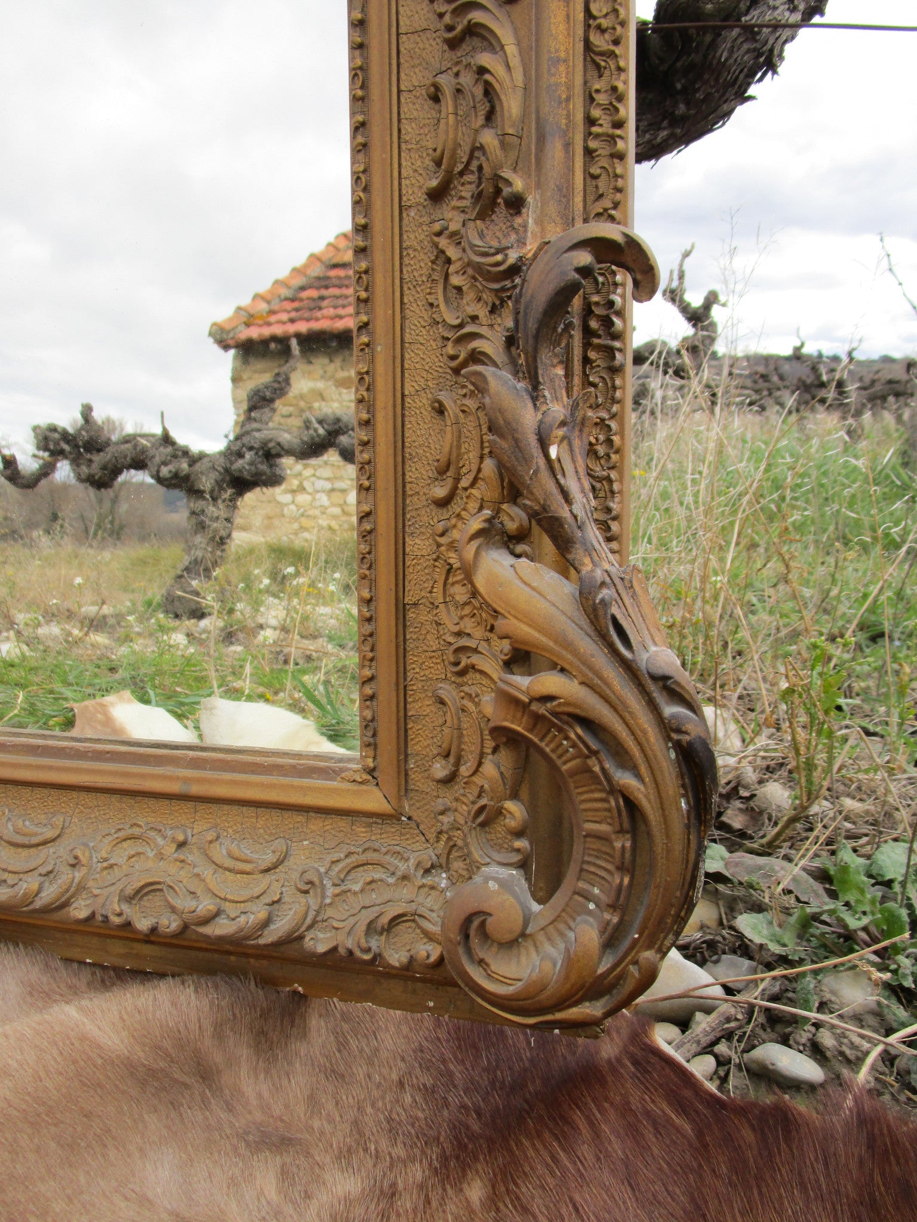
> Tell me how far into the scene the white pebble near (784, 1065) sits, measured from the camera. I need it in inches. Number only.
20.2
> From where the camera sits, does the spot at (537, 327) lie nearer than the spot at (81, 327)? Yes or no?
yes
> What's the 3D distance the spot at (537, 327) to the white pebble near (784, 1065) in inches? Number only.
14.8
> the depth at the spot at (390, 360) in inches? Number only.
19.5
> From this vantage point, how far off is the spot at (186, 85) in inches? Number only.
22.5
